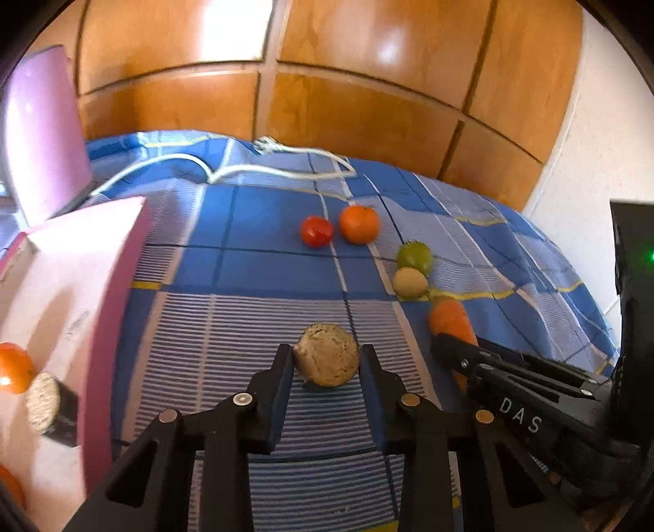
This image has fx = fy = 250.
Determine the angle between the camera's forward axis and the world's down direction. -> 51°
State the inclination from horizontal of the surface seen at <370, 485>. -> 0°
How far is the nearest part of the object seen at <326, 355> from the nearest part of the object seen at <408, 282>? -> 8.4 cm
